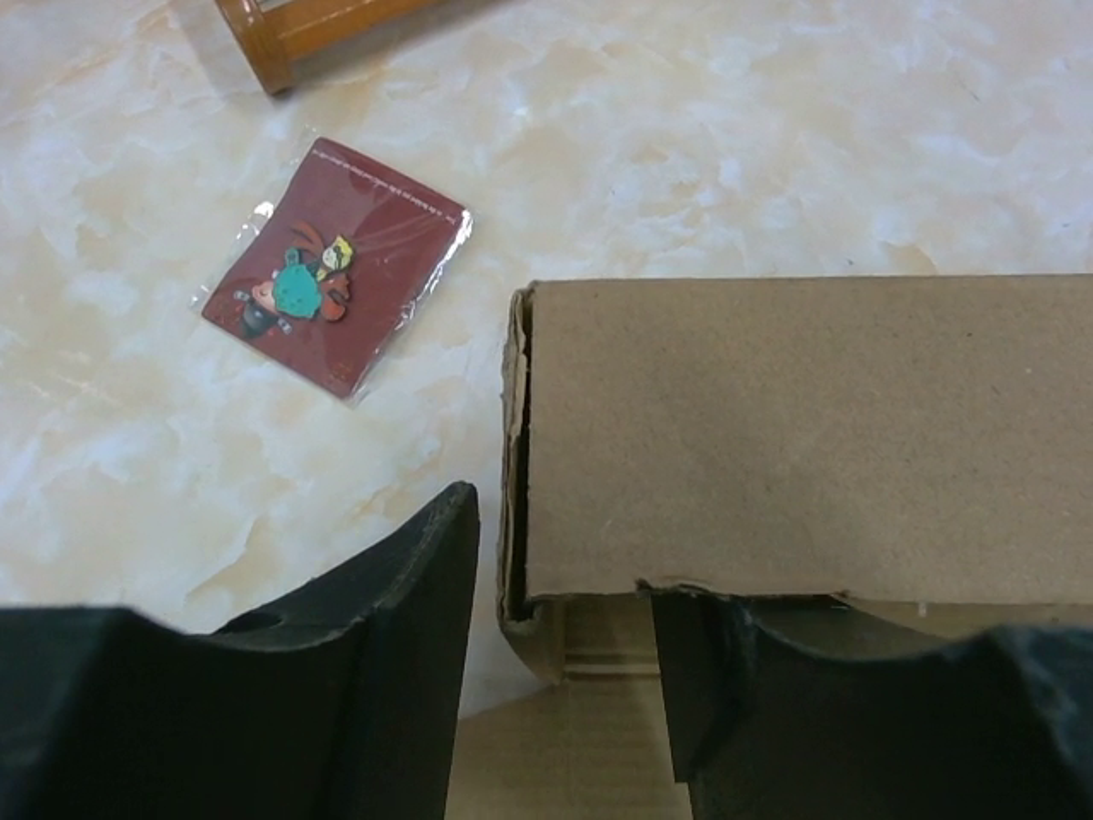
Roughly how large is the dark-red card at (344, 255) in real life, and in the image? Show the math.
Actual size ≈ 6.9 cm
Edge pixels: (274, 359), (400, 175)
Size in the image = √((400 − 274)² + (359 − 175)²) = 223 px
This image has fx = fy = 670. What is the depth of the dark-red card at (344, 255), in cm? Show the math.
Depth = focal length × actual size / size in the image = 670 × 6.9 / 223 = 20.7 cm
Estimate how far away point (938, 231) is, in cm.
21.0
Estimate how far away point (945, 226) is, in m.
0.21
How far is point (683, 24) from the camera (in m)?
0.25
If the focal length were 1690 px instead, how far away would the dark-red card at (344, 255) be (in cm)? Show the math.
Depth = focal length × actual size / size in the image = 1690 × 6.9 / 223 = 52.3 cm
